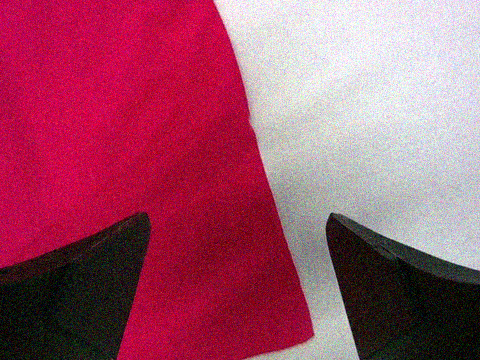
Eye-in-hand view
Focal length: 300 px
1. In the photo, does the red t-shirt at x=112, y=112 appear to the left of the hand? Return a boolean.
True
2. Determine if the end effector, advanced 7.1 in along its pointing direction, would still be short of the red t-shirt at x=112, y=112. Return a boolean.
False
